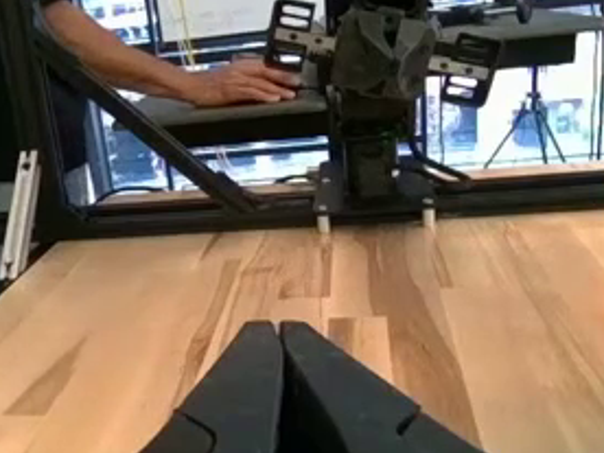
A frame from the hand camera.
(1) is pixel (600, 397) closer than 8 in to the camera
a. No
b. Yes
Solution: a
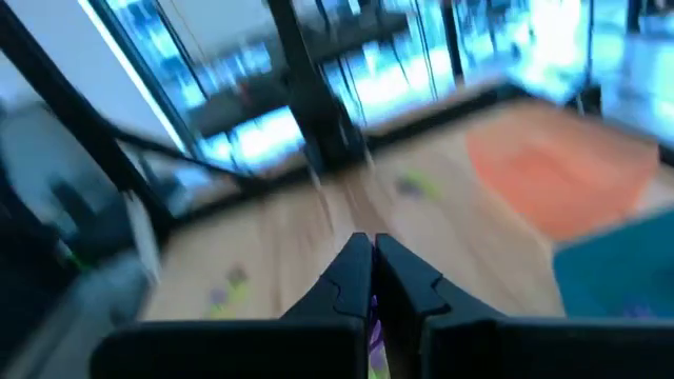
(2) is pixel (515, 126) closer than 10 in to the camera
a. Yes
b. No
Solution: b
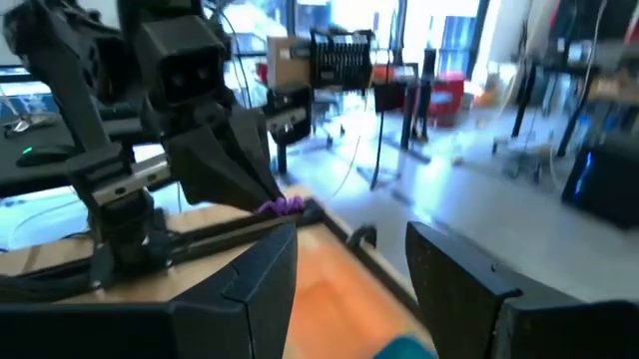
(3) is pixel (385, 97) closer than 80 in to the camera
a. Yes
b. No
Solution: b
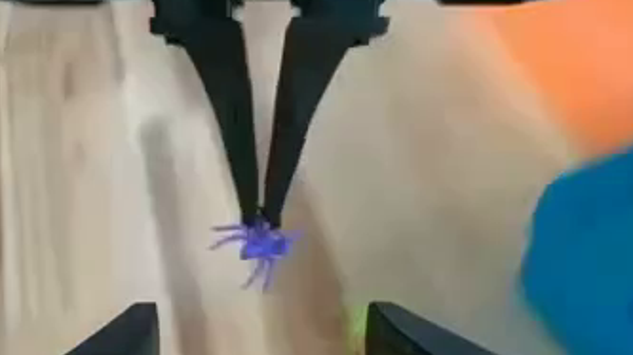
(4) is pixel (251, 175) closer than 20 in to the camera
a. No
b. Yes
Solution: b
